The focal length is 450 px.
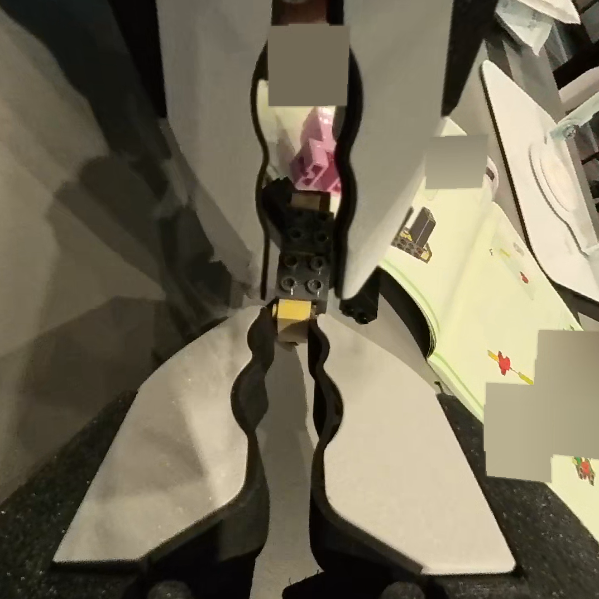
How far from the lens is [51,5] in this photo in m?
0.17

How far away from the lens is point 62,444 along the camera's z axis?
0.11 m

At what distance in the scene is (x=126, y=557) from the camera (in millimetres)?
59

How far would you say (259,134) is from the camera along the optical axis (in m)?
0.12

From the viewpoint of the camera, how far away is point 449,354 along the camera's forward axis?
0.23m

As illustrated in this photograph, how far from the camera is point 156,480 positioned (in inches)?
2.79

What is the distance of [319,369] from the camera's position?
0.10 m

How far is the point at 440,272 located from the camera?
0.754ft

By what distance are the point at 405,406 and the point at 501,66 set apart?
50.1 cm

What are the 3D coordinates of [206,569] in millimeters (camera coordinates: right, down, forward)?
(-15, 43, 66)

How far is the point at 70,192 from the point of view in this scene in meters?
0.14

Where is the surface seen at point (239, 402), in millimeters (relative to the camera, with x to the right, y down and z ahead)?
(-12, 22, 90)

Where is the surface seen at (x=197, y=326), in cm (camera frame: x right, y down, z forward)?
(-3.4, 1.0, 15.1)
